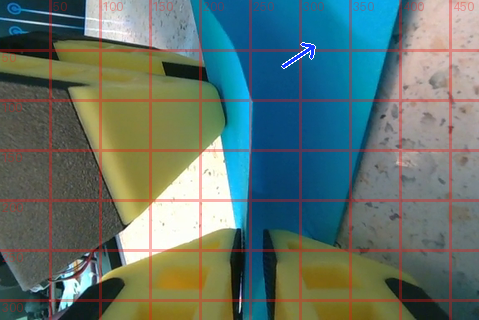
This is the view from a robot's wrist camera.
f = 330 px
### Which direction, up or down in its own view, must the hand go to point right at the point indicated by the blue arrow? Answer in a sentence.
For the jaws to point directly at the point indicated by the blue arrow, the camera frame direction is up.

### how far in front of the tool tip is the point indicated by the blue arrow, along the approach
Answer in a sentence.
Ignoring sideways offset, the point indicated by the blue arrow is ahead of the fingertips along the gripper's pointing direction by 2.1 cm.

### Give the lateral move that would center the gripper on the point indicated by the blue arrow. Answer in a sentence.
In the left-right direction, the point indicated by the blue arrow is displaced from the claw by 1.6 cm to the right.

